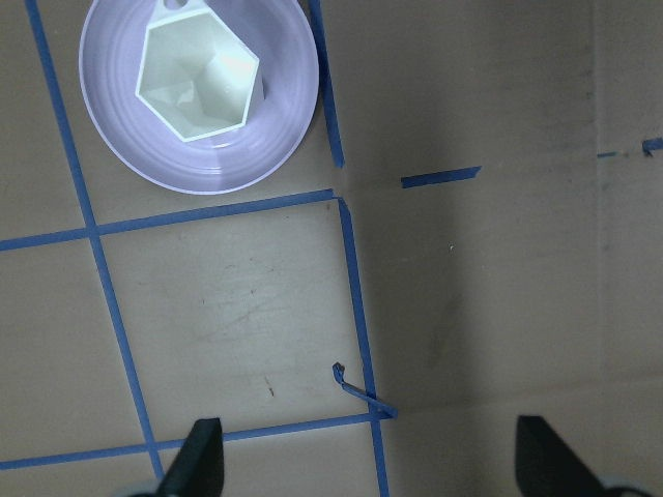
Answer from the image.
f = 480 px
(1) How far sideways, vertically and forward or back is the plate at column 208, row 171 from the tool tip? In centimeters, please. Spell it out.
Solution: Left by thirteen centimetres, up by ten centimetres and forward by twenty-eight centimetres
